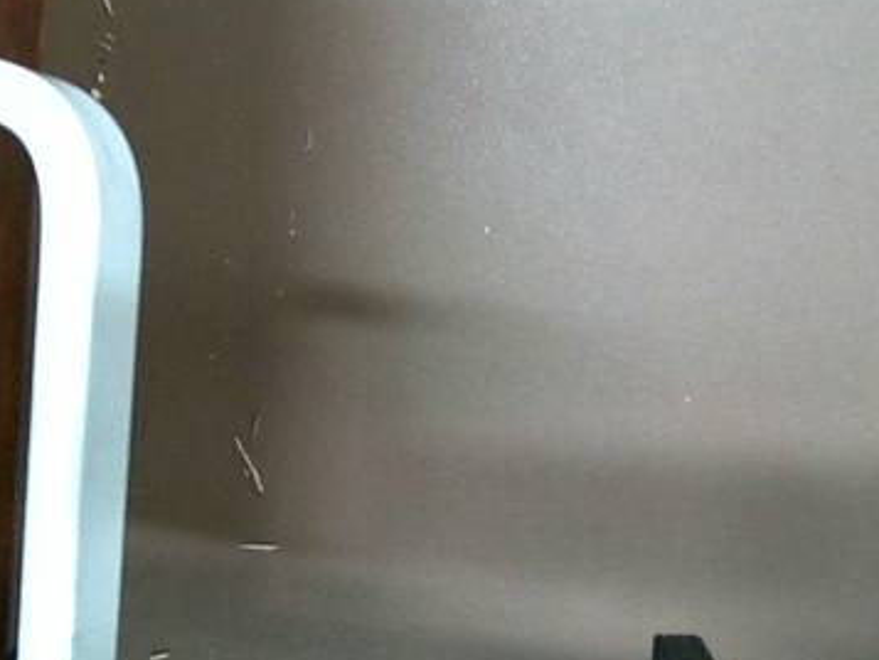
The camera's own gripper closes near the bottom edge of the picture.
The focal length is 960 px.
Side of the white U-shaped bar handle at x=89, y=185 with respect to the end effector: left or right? left
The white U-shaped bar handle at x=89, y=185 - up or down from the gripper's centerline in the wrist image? up
